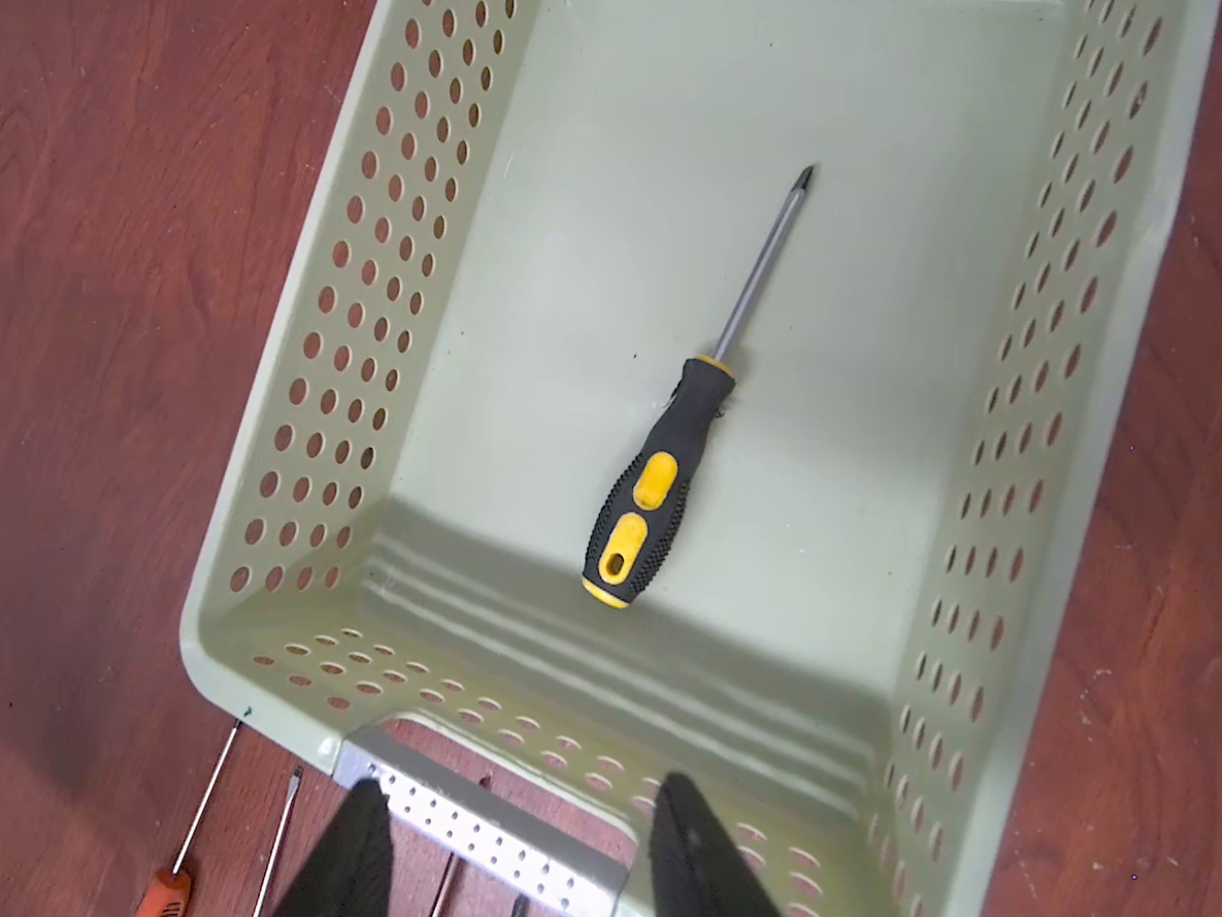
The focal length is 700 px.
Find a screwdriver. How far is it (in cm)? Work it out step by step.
Pixel: (638, 519)
Edge pixels: (602, 600), (805, 168)
Span in pixels = √((805 - 602)² + (600 - 168)²) = 477 px
Physical span ≈ 15.8 cm
Depth = focal length × physical span / span in pixels = 700 × 15.8 / 477 = 23.2 cm
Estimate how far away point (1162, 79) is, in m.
0.149
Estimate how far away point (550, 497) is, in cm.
26.2
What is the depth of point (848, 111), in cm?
24.7
